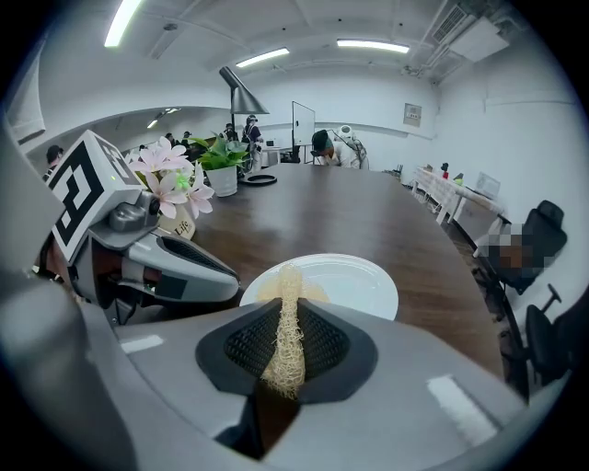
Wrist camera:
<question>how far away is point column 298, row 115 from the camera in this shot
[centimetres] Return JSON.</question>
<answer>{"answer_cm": 242.6}</answer>
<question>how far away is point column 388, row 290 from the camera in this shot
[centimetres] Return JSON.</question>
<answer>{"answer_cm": 13.8}</answer>
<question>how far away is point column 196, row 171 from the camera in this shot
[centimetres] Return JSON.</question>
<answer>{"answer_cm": 19.3}</answer>
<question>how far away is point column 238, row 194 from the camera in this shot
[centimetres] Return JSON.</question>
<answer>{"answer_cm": 45.0}</answer>
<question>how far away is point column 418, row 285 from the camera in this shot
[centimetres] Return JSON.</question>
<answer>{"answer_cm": 14.8}</answer>
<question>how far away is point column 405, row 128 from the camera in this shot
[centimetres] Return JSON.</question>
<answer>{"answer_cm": 235.7}</answer>
